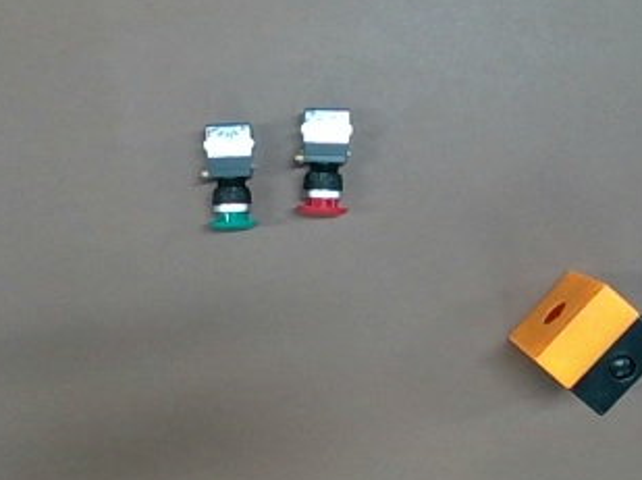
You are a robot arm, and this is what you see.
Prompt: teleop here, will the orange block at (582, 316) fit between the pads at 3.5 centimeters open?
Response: no

